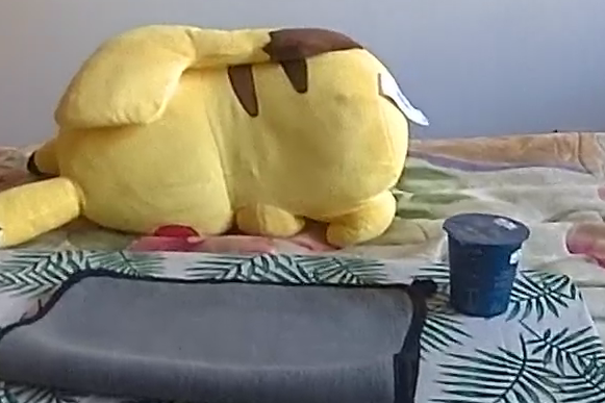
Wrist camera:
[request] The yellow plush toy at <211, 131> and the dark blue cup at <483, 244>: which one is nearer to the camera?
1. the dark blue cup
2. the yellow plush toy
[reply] 1. the dark blue cup
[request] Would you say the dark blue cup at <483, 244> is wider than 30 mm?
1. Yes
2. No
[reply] 1. Yes
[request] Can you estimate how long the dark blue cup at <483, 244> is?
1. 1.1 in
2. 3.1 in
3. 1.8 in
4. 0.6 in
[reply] 2. 3.1 in
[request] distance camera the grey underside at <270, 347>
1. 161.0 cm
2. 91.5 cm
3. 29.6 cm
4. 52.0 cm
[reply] 4. 52.0 cm
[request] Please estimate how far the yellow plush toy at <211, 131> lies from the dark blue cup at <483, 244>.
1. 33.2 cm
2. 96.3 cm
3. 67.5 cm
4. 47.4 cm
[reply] 1. 33.2 cm
